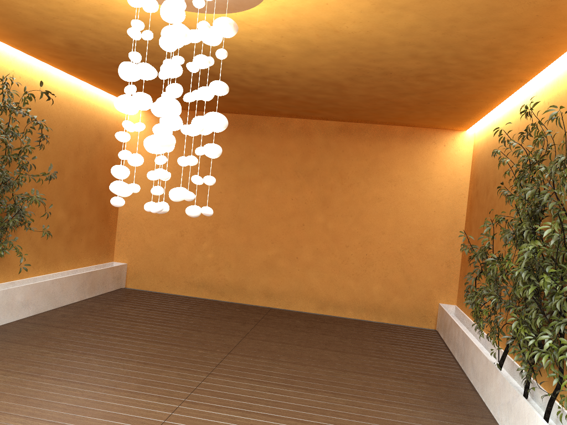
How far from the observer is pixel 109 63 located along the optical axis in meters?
5.49

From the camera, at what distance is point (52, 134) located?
6248mm

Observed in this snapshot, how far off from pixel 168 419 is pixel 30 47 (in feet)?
13.4

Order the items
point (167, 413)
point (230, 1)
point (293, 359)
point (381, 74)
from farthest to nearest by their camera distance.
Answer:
point (293, 359)
point (381, 74)
point (167, 413)
point (230, 1)

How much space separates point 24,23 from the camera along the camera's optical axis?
14.4 feet

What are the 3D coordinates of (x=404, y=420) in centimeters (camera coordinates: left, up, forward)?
(-96, -165, 390)

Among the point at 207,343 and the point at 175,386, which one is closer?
the point at 175,386

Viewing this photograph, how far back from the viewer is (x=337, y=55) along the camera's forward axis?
14.4 ft

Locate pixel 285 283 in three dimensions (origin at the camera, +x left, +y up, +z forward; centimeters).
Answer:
(-4, -112, 772)

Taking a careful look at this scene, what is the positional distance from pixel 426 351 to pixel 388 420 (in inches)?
93.4

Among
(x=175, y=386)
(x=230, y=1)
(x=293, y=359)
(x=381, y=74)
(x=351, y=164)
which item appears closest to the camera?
(x=230, y=1)

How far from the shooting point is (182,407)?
372 centimetres

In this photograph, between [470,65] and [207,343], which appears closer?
[470,65]

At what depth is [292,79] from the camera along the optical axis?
5.38 metres

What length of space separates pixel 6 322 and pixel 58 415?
2.53 m

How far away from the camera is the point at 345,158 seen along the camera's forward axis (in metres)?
7.58

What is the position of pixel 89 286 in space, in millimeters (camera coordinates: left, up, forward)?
(2777, -1069, 7046)

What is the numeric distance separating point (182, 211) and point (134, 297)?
1555 millimetres

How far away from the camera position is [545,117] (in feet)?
14.4

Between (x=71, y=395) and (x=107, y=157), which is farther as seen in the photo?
(x=107, y=157)

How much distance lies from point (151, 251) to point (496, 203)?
5.25m

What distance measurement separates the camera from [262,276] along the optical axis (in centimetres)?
777

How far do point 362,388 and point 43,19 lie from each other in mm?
4329
